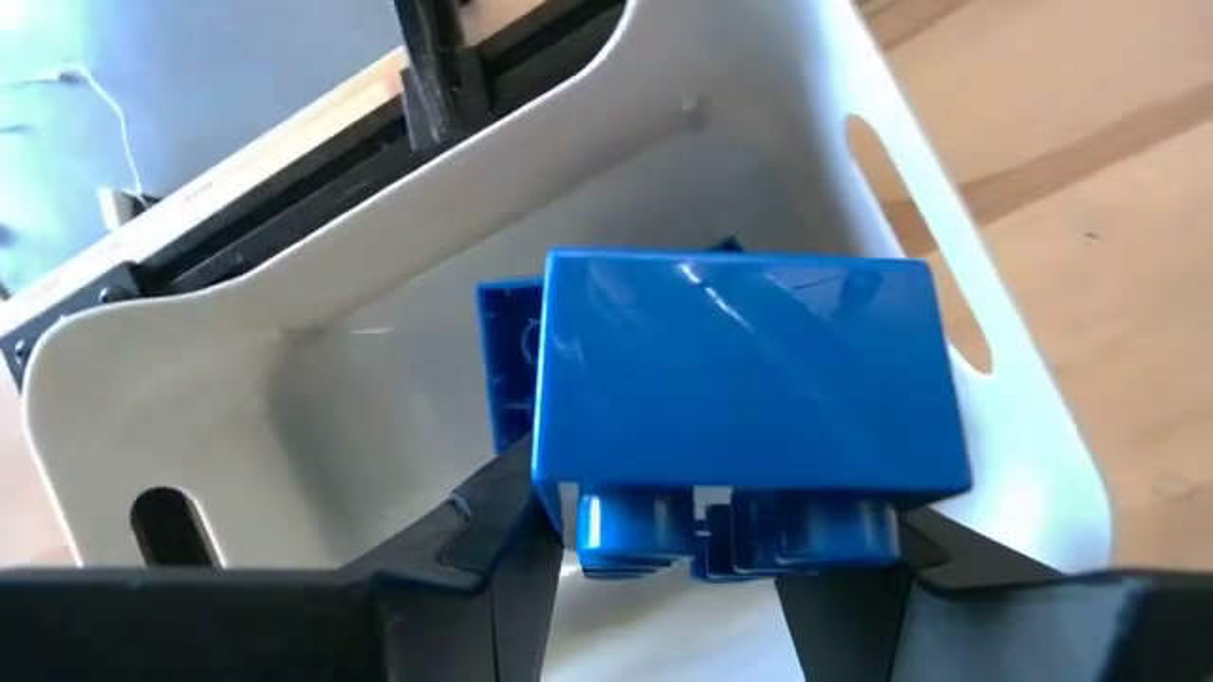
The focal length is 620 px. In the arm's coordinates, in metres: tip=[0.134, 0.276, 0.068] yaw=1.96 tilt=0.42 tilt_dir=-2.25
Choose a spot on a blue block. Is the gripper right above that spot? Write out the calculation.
Blue block: at (738, 410)
Going straight down, the gripper lands at: (667, 453)
Gap right in the picture ≈ 0.013 m
Gap up in the picture ≈ 0.012 m
Picture right, in the arm's axes = (cos(yaw), sin(yaw)) = (cos(1.96), sin(1.96)) = (-0.379, 0.925)
Picture up, in the arm's axes = (-sin(yaw), cos(yaw)) = (-0.925, -0.379)
Move = gap right · picture right + gap up · picture up = 0.013 · (-0.379, 0.925) + 0.012 · (-0.925, -0.379) = (-0.016, 0.007) m
Goal = tip + move = (0.134, 0.276) + (-0.016, 0.007) = (0.118, 0.283) m
Distance to move = √((-0.016)² + 0.007²) = 0.017 m
Lined up (within 0.02 m)? 0.017 < 0.02, so yes
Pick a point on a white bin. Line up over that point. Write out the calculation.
White bin: at (342, 410)
Going straight down, the gripper lands at: (667, 453)
Gap right in the picture ≈ -0.122 m
Gap up in the picture ≈ -0.001 m
Picture right, in the arm's axes = (cos(yaw), sin(yaw)) = (cos(1.96), sin(1.96)) = (-0.379, 0.925)
Picture up, in the arm's axes = (-sin(yaw), cos(yaw)) = (-0.925, -0.379)
Move = gap right · picture right + gap up · picture up = -0.122 · (-0.379, 0.925) + (-0.001) · (-0.925, -0.379) = (0.047, -0.112) m
Goal = tip + move = (0.134, 0.276) + (0.047, -0.112) = (0.181, 0.164) m
Distance to move = √(0.047² + (-0.112)²) = 0.121 m
Lined up before moving (within 0.02 m)? 0.121 ≥ 0.02, so no
